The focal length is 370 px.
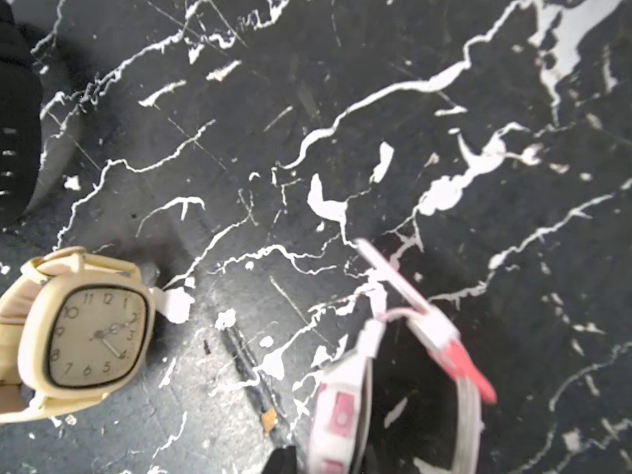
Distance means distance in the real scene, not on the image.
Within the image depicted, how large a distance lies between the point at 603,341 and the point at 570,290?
0.015 meters

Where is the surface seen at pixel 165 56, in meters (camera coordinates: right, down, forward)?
(-0.051, -0.057, 0.133)

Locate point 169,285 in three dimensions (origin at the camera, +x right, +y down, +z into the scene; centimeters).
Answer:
(-4.9, 1.6, 12.8)

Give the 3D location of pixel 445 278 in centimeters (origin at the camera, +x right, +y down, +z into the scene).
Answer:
(3.8, 1.1, 10.7)

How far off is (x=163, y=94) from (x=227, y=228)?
4.9cm

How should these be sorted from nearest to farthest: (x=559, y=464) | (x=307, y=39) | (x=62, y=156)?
(x=559, y=464) < (x=307, y=39) < (x=62, y=156)

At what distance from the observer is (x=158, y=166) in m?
0.131

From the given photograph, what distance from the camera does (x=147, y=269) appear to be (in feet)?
0.428

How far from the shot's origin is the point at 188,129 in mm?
129

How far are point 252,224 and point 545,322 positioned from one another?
91 millimetres

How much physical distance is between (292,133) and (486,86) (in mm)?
59

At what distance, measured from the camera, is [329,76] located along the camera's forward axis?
0.388 feet

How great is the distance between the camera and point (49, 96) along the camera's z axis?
14.4cm

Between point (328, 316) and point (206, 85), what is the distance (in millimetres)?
82

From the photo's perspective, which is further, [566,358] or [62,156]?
[62,156]

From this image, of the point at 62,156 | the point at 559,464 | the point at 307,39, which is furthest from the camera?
the point at 62,156

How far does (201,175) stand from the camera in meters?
0.127

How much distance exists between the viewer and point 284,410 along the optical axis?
117 millimetres

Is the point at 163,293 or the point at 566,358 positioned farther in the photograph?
the point at 163,293

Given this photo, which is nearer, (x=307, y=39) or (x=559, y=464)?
(x=559, y=464)

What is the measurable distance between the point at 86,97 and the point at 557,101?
155 millimetres

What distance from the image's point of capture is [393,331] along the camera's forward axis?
110 millimetres

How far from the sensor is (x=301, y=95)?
0.394 ft
